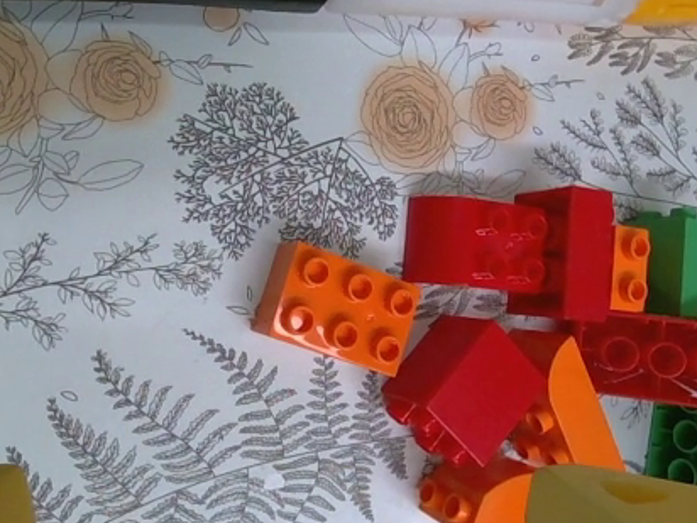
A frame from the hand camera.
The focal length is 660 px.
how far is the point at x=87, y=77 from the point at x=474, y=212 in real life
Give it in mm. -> About 138 millimetres apart.
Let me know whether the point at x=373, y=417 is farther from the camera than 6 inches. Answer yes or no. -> yes
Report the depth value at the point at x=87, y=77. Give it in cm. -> Estimated at 20.1 centimetres.
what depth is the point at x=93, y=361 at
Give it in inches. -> Around 7.9 inches.
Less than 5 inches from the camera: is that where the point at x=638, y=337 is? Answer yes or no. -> no
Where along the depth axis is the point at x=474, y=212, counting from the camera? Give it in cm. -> Close to 23.8 centimetres.
